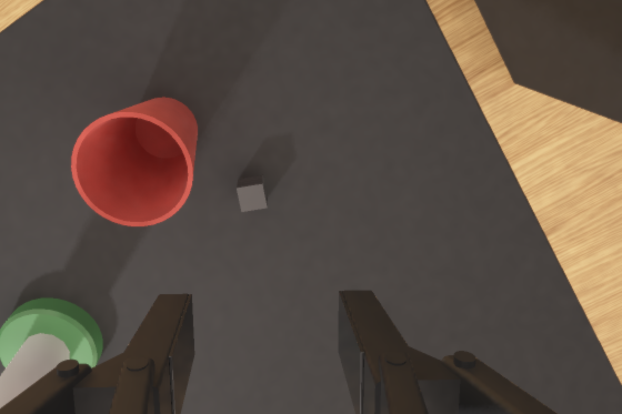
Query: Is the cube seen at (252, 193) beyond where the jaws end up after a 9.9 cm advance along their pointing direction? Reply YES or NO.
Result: YES.
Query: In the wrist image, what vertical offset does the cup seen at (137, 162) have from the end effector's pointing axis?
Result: Looks like 0.9 cm up.
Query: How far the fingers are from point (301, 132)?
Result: The fingertips are 26.3 cm from point (301, 132).
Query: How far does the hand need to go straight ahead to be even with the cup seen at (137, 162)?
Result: Approximately 23.7 cm.
